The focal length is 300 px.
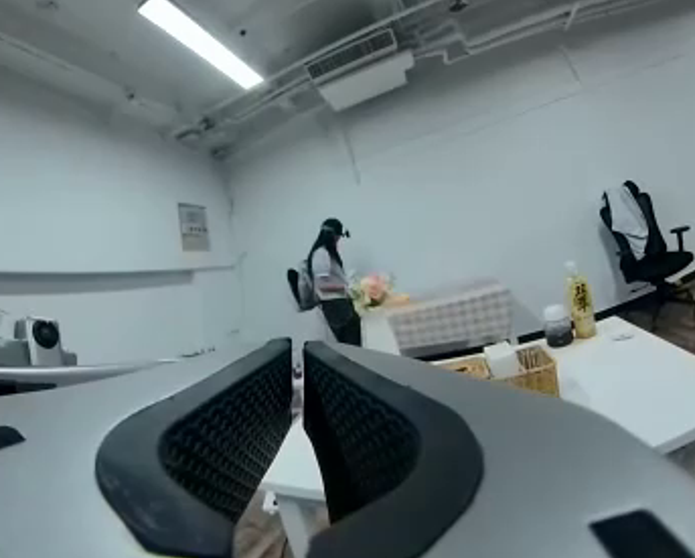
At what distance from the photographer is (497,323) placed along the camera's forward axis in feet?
6.457

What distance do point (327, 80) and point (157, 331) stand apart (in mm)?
2892

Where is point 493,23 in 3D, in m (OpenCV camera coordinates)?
(1.625, -2.432, 2.309)

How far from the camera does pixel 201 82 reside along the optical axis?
2.378 m

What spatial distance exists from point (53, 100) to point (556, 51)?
4.927 meters

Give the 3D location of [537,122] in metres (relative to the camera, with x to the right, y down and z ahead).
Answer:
(1.965, -1.407, 2.595)

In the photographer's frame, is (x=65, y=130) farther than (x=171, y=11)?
Yes

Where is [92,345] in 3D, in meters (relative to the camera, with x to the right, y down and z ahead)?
(-1.944, 0.658, 1.986)

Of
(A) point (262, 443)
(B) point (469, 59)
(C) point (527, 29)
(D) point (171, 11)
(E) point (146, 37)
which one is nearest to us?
(A) point (262, 443)

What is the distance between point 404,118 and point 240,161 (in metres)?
2.163

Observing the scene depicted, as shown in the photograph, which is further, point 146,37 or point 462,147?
point 462,147

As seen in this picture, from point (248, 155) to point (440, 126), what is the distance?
2396 millimetres

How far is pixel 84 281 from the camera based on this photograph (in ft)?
6.375

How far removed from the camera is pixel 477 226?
291.9cm

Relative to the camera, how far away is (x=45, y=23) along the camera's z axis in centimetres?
103.7

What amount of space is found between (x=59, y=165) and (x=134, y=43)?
121.3 centimetres

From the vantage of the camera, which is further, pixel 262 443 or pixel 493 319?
pixel 493 319

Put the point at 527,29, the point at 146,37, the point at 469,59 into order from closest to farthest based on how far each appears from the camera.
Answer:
the point at 146,37
the point at 527,29
the point at 469,59

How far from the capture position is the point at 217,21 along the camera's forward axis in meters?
1.819

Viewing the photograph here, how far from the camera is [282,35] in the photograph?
2.241 m

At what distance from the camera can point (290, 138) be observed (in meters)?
3.382

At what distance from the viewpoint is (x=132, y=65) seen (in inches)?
72.33

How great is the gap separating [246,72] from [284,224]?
6.098 ft
